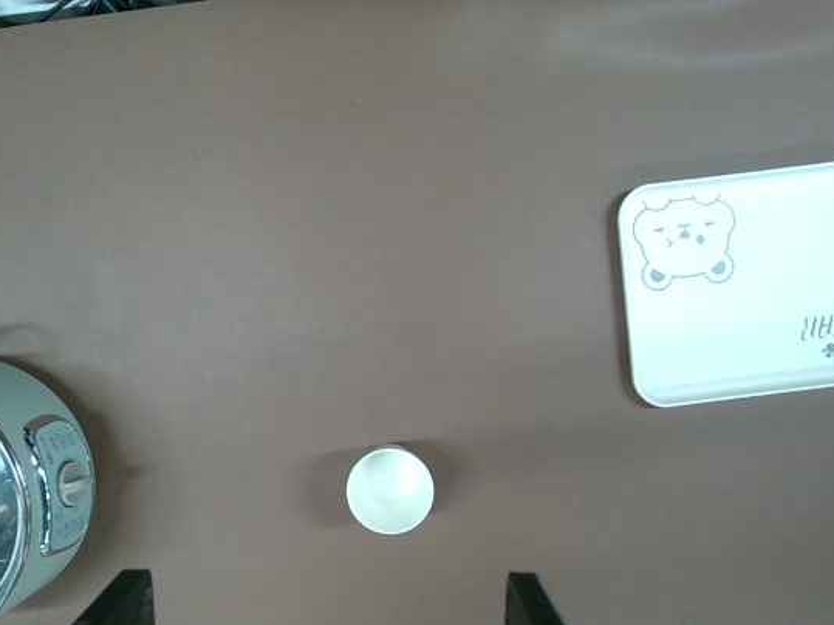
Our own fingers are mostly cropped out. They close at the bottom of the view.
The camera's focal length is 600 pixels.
forward end effector travel left to the cup at 390,486 (meters)	0.412
the cup at 390,486 side relative to gripper (left/right)	right
